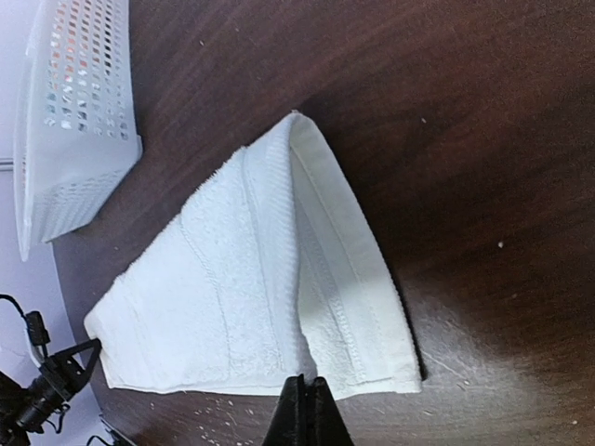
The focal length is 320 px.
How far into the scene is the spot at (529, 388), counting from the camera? Approximately 9.1 centimeters.
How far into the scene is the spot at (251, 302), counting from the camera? Approximately 16.0 centimeters.
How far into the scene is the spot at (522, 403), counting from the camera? Approximately 9.2 centimeters.
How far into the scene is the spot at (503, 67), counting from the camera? Approximately 9.0 centimeters.
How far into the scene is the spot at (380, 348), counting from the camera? Approximately 12.5 centimeters.
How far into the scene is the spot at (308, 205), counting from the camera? Approximately 13.3 centimeters.
